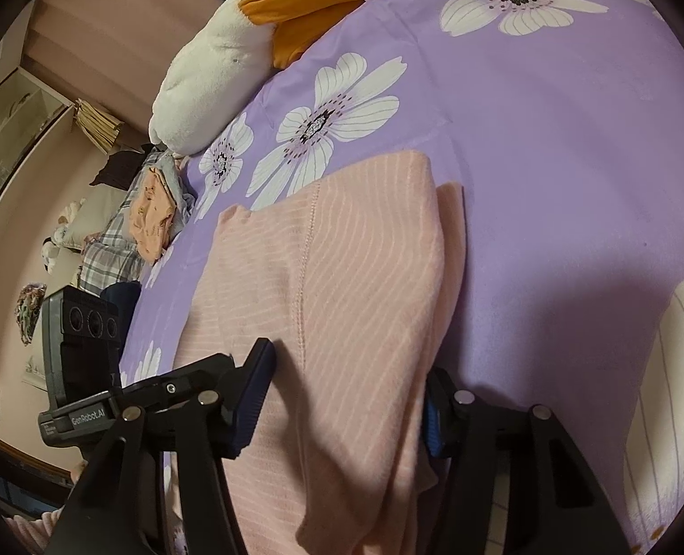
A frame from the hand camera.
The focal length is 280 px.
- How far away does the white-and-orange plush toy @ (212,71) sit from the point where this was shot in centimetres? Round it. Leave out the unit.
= 34
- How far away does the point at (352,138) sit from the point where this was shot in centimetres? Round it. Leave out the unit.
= 22
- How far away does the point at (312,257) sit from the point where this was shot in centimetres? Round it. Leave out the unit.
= 12
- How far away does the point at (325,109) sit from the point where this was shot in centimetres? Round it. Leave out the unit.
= 29
